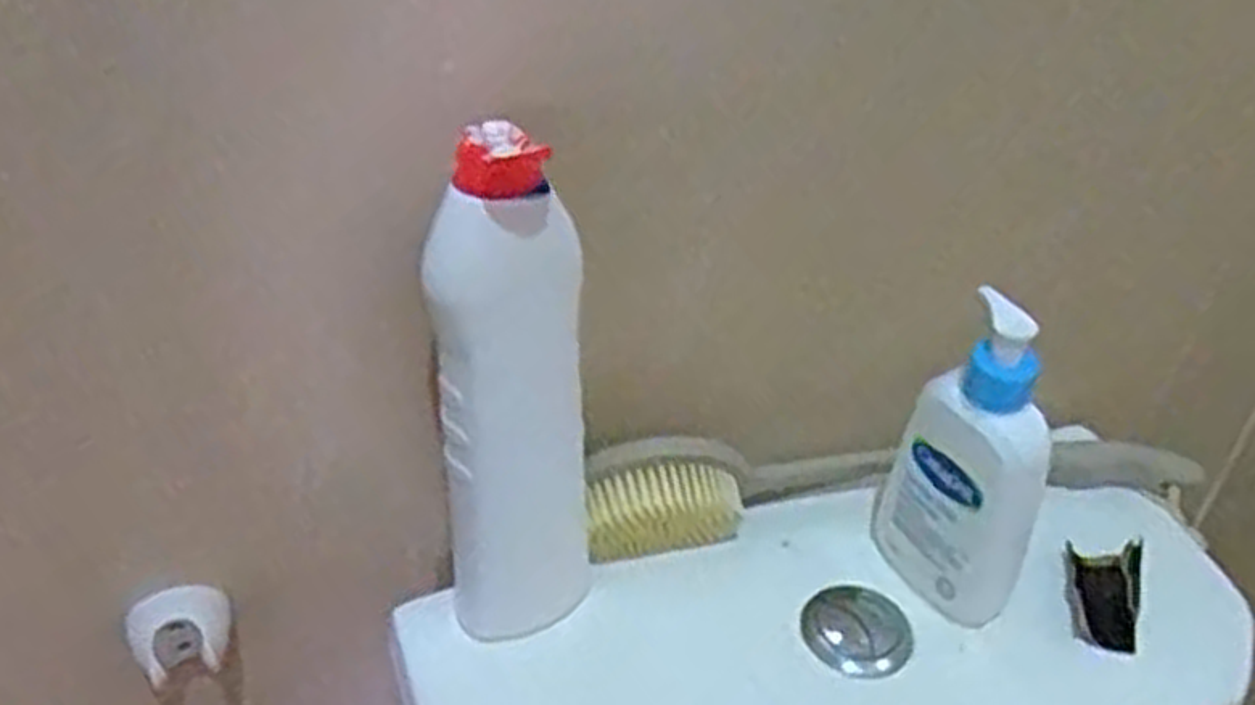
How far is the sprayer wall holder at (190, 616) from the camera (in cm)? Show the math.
Edges: (125, 635), (230, 635)
Real size ~ 5.2 cm
Size in the image = 230 - 125 = 105 px
Focal length ~ 1240 px
Depth = focal length * real size / size in the image = 1240 * 5.2 / 105 = 61.4 cm
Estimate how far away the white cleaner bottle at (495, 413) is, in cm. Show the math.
Edges: (498, 119), (511, 639)
Real size ~ 23.4 cm
Size in the image = sqrt((511 - 498)**2 + (639 - 119)**2) = 520 px
Depth = focal length * real size / size in the image = 1240 * 23.4 / 520 = 55.8 cm
